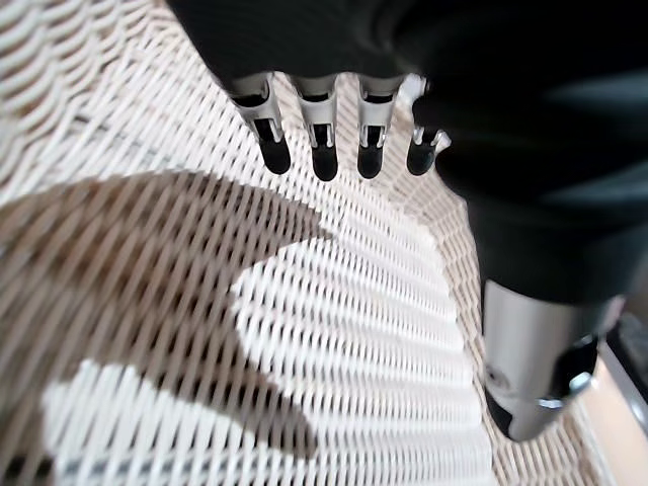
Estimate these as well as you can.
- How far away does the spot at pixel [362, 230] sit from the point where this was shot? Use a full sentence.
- The z-distance from the camera to the spot at pixel [362, 230] is 225 mm.
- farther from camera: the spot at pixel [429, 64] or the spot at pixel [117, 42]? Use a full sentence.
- As for the spot at pixel [429, 64] and the spot at pixel [117, 42], the farther away is the spot at pixel [117, 42].
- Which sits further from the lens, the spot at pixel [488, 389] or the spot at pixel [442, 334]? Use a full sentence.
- Out of the spot at pixel [442, 334] and the spot at pixel [488, 389], the one further from the camera is the spot at pixel [442, 334].
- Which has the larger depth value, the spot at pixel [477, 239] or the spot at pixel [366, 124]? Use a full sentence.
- As for the spot at pixel [477, 239] and the spot at pixel [366, 124], the farther away is the spot at pixel [366, 124].
